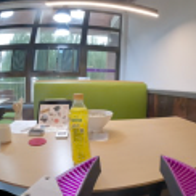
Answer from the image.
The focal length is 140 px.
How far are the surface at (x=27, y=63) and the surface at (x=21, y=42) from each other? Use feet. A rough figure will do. 2 ft
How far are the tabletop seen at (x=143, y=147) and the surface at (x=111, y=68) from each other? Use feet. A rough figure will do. 10 ft
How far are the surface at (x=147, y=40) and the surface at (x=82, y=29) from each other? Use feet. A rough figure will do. 6 ft
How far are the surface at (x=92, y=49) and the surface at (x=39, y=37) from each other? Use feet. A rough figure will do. 5 ft
